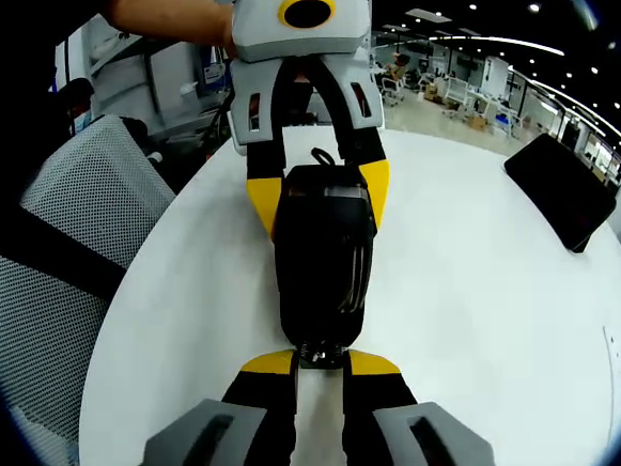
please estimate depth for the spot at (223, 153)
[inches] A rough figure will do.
13 inches

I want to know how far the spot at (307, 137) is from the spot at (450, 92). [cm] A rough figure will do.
413 centimeters

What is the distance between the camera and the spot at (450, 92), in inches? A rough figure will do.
111 inches

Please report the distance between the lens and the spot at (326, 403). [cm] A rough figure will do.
10 centimeters

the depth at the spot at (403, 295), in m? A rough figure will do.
0.15 meters

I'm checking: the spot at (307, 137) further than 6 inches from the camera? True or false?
True

